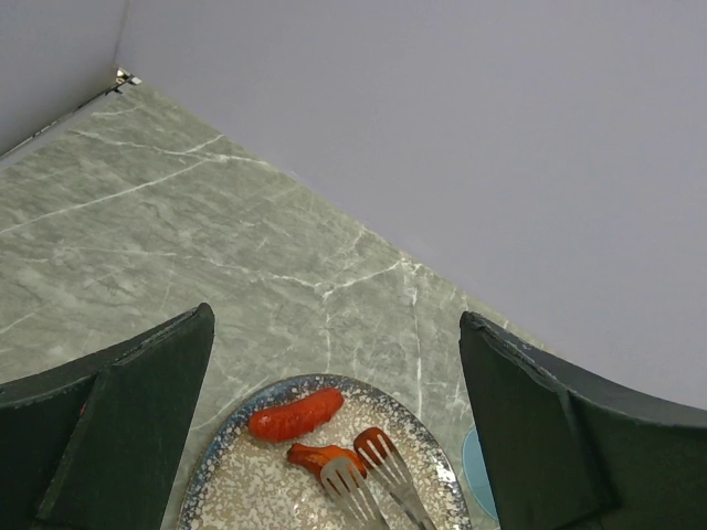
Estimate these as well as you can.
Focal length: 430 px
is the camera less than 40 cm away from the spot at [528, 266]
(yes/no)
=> No
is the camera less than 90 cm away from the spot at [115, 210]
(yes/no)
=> Yes
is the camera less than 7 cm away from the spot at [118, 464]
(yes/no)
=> No
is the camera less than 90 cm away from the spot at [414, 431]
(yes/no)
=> Yes
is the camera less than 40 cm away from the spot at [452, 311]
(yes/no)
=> No
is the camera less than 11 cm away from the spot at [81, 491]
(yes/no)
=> Yes
